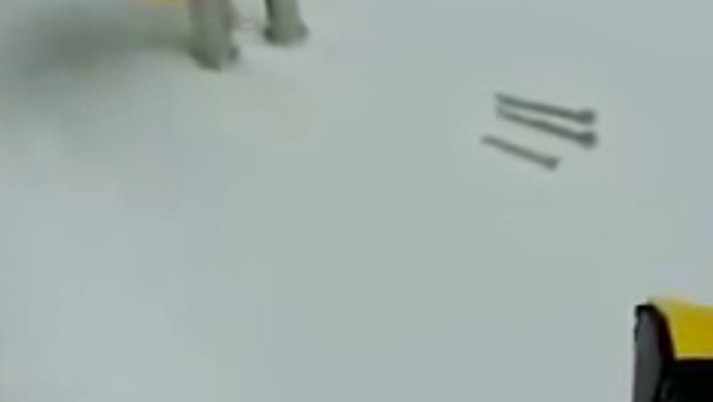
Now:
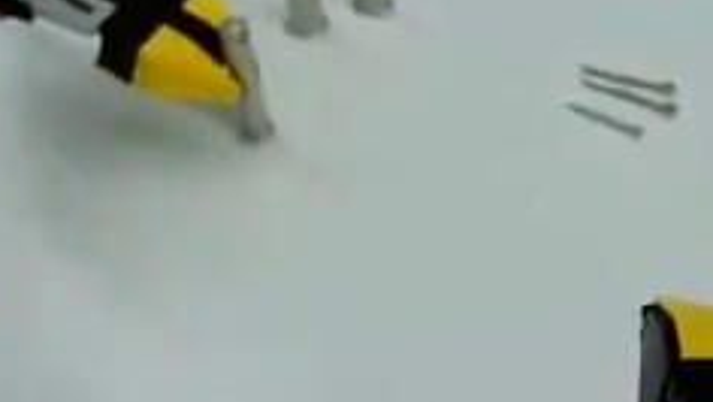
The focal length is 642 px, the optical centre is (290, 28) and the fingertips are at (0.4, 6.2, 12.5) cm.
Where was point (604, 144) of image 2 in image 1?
[521, 175]
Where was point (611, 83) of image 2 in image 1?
[528, 112]
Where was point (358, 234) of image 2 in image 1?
[266, 270]
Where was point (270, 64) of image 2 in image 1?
[182, 93]
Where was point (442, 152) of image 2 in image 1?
[351, 186]
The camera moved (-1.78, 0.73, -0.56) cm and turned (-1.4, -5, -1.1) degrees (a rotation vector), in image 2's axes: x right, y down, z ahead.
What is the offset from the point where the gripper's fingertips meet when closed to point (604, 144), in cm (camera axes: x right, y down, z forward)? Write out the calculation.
Same point in image 1: (521, 175)
Lens distortion: too large to triangulate
Estimated depth ≈ 26.4 cm
Right of the camera ≈ 14.3 cm
Down from the camera ≈ 5.2 cm
From the fingertips = (right, down, depth) - fingertips = (14.3, 5.2, 26.4) - (0.4, 6.2, 12.5) = (13.9, -1.0, 13.9) cm
If I closed now, would that point be between the fingertips? no
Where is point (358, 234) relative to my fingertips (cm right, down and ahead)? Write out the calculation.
Same point in image 1: (266, 270)
Lens distortion: too large to triangulate
Estimated depth ≈ 24.7 cm
Right of the camera ≈ 2.7 cm
Down from the camera ≈ 8.2 cm
From the fingertips = (right, down, depth) - fingertips = (2.7, 8.2, 24.7) - (0.4, 6.2, 12.5) = (2.3, 2.0, 12.2) cm
If I closed now, would that point be between the fingertips? no
